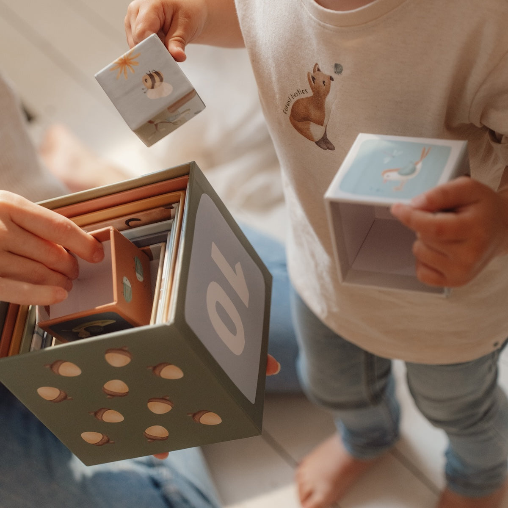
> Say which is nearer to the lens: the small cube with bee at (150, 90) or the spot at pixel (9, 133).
small cube with bee at (150, 90)
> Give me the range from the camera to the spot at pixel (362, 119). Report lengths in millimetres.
559
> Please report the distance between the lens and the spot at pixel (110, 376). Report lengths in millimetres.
503
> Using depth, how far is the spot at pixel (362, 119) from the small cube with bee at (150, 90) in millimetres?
139
